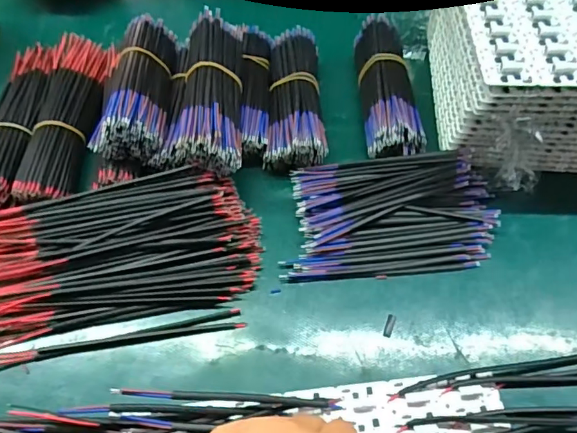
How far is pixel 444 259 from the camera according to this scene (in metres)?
0.366

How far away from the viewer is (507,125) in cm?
36.2

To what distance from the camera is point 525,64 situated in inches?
13.01

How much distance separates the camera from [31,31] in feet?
1.705

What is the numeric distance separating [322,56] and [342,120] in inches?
3.20

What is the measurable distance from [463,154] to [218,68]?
21.5 cm

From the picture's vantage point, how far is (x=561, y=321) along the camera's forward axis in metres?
0.338

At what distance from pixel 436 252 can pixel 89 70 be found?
0.366 meters

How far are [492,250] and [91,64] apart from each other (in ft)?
1.338

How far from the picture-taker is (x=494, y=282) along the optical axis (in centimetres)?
35.6

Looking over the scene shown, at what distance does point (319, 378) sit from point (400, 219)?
0.142 metres

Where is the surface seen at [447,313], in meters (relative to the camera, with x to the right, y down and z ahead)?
(0.114, 0.070, 0.344)

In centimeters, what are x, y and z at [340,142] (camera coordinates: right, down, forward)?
(4.9, -6.9, 44.4)

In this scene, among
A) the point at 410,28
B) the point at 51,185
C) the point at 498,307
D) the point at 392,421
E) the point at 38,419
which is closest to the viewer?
the point at 38,419

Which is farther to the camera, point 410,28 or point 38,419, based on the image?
point 410,28

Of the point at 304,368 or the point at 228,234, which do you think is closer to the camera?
the point at 304,368

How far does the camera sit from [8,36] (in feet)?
1.746

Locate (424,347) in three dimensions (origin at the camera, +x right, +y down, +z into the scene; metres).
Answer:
(0.094, 0.091, 0.330)

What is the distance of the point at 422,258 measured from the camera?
36.8cm

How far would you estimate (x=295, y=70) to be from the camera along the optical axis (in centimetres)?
44.0

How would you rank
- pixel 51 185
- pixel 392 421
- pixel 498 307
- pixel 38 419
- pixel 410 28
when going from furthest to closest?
1. pixel 410 28
2. pixel 51 185
3. pixel 498 307
4. pixel 392 421
5. pixel 38 419

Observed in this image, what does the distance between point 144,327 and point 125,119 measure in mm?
157
